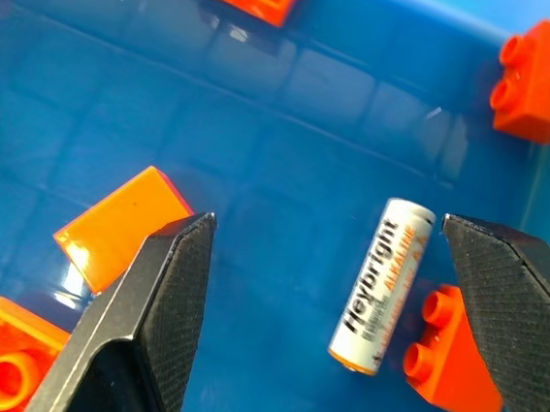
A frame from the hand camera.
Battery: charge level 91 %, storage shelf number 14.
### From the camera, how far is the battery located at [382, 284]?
Maybe 11.7 cm.

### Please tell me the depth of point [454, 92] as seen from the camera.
It's roughly 13.8 cm from the lens.

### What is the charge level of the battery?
The battery's charge level is 91 %.

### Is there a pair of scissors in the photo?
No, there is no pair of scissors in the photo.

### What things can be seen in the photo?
A white and orange battery, several orange-red toy bricks, a blue tray or bin, and two dark gripper fingers are in view.

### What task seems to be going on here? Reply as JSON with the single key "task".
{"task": "picking up small items from a blue container with a gripper"}

